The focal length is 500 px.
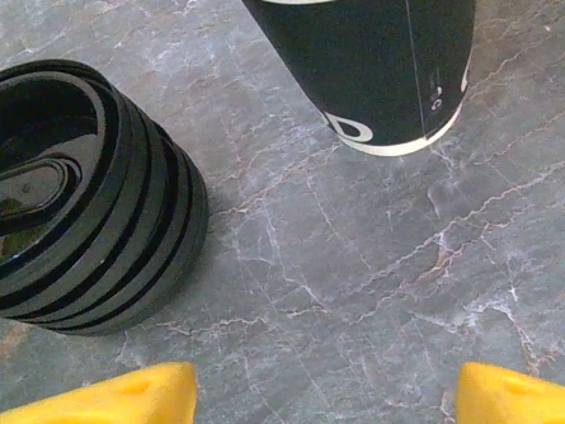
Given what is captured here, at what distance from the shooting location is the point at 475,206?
18.4 centimetres

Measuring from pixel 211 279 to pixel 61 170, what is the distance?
0.236 feet

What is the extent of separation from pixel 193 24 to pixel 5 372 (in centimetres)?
20.3

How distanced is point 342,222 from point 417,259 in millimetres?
34

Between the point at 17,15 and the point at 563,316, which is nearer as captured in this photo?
the point at 563,316

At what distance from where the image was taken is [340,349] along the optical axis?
0.180 meters

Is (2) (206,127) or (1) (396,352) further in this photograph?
(2) (206,127)

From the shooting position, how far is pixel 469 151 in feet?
0.638

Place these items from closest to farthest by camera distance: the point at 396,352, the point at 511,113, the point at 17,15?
the point at 396,352
the point at 511,113
the point at 17,15

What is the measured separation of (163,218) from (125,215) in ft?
0.062

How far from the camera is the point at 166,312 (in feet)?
0.697

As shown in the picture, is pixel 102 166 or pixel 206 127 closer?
pixel 102 166

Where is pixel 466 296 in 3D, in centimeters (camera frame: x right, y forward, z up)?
(6.5, 17.1, -3.0)

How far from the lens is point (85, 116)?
193mm

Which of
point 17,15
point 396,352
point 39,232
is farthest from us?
point 17,15

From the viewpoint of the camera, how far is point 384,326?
17.7 cm

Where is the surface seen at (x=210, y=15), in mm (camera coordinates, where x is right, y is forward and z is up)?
(-42, 291, 115)

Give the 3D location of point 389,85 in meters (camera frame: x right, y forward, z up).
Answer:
(0.035, 0.159, 0.041)

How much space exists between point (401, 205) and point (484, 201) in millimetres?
32

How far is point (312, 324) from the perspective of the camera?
0.188m

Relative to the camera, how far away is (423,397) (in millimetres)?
163

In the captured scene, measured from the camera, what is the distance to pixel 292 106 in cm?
23.8

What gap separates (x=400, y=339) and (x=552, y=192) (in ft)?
0.257
